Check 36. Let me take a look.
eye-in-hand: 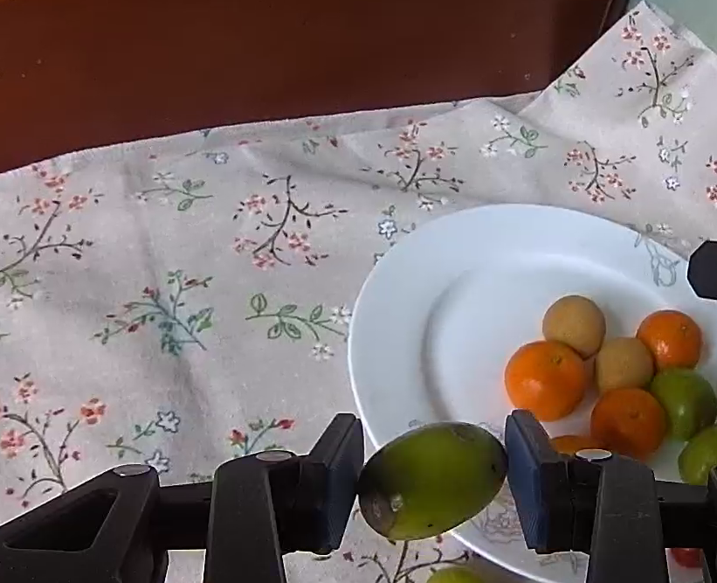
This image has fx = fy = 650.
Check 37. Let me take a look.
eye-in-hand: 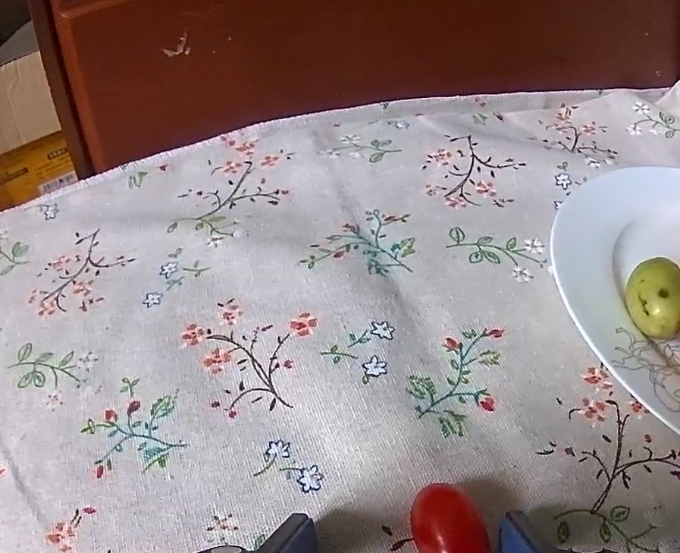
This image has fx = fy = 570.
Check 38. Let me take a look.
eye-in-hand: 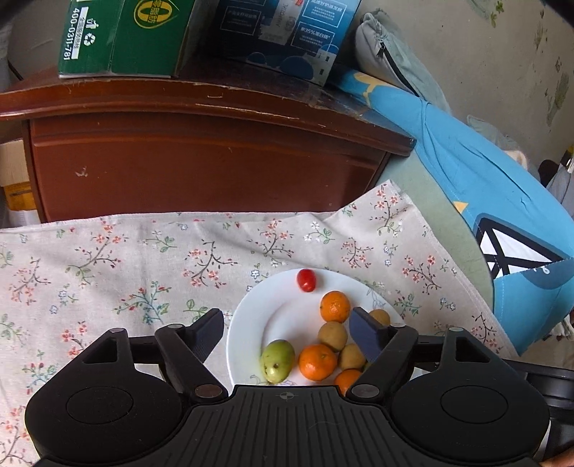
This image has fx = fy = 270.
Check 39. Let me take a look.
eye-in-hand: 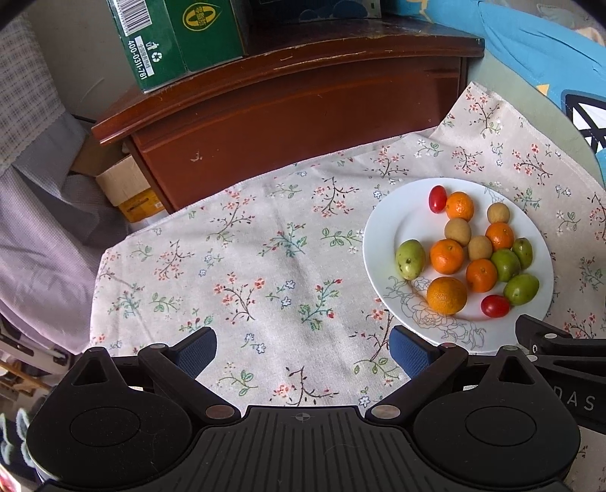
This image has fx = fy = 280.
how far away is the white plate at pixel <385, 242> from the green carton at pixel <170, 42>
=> 29.3 cm.
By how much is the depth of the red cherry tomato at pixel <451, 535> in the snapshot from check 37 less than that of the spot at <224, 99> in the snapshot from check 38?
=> 6.2 cm.
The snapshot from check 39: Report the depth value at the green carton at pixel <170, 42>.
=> 18.6 cm.
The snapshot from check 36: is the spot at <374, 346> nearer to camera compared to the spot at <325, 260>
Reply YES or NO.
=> YES.
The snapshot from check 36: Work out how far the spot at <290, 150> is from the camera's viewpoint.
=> 35.4 cm.
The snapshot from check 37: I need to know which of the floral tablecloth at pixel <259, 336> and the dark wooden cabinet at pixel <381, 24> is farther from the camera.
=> The dark wooden cabinet.
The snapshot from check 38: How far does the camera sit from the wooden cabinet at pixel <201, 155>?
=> 25.4 cm.
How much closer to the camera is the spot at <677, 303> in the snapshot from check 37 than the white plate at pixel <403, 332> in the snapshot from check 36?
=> 8.2 cm.
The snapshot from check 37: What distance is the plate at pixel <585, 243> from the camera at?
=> 23.9 cm.
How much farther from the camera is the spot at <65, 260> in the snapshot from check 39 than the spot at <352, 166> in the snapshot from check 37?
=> 8.5 cm.
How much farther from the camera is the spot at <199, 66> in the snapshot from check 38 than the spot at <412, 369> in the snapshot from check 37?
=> 4.7 cm.
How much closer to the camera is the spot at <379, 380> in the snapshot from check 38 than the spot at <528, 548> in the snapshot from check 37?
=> 4.0 cm.
